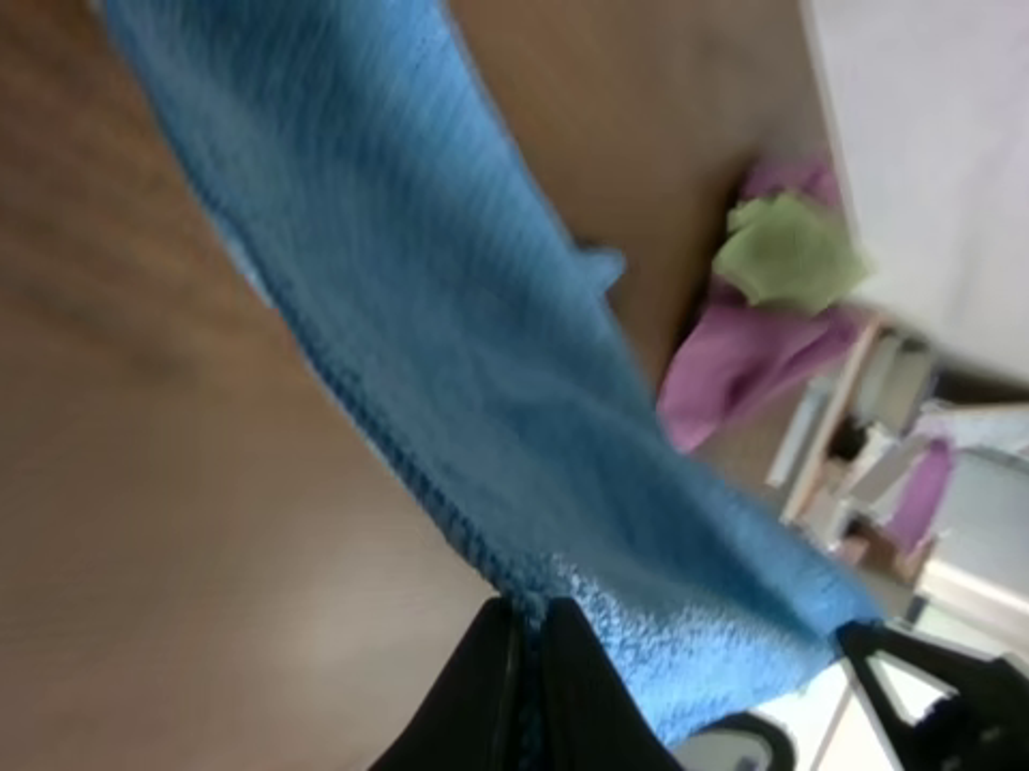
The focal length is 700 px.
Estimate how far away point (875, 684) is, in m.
0.302
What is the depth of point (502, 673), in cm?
7.1
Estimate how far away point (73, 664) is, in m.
0.213
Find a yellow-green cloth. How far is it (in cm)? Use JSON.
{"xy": [787, 258], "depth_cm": 50.1}
